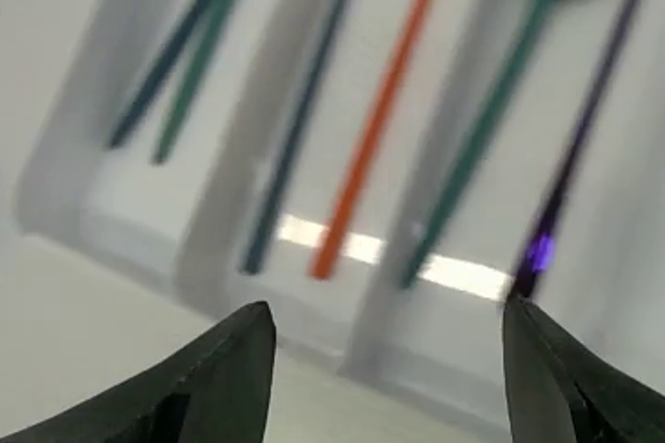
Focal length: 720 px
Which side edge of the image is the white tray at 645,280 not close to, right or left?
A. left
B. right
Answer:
A. left
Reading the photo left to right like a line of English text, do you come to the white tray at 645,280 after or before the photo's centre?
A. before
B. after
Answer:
B. after
